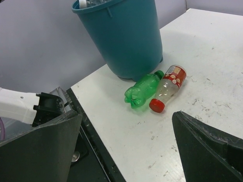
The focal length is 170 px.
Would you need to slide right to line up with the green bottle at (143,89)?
yes
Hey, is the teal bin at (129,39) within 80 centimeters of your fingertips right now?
yes
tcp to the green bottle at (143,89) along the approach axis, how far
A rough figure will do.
23 centimeters
